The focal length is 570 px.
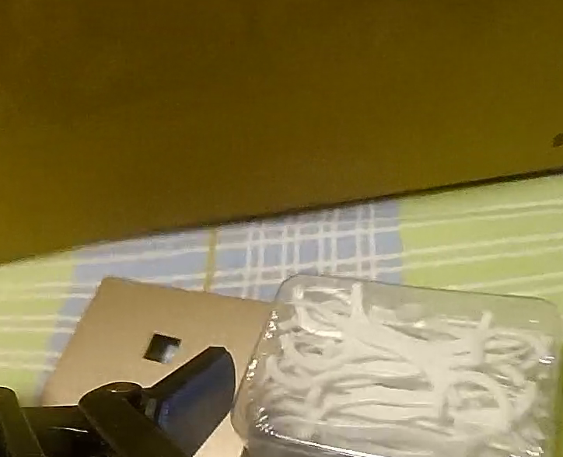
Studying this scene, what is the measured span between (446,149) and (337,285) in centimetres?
7.1

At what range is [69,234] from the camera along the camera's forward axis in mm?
249

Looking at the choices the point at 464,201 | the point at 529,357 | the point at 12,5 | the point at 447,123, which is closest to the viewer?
the point at 529,357

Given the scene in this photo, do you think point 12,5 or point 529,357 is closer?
point 529,357

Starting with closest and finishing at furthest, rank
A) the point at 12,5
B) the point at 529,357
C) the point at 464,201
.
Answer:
the point at 529,357 < the point at 12,5 < the point at 464,201

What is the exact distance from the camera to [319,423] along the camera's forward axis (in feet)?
0.464

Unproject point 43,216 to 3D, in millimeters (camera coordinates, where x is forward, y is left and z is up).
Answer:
(241, 105, 5)

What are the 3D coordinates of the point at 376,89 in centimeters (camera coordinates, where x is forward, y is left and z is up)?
(18.6, -3.0, 4.6)

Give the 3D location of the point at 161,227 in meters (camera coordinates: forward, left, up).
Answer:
(0.245, 0.051, 0.000)

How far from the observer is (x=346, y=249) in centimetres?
21.8

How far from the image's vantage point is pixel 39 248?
0.848 ft

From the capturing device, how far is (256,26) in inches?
6.67

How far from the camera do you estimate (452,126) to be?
0.198 meters

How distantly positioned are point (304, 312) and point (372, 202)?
0.075 metres

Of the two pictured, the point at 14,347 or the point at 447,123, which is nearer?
the point at 447,123

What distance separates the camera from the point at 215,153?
21.1 cm

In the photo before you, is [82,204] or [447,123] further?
[82,204]

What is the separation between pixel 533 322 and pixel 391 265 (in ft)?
0.218

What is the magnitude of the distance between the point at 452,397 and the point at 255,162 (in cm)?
11.4

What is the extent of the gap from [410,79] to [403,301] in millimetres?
72

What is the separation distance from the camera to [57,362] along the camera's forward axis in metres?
0.220

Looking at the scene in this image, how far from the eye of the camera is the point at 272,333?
167 millimetres

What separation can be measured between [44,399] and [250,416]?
3.70 inches
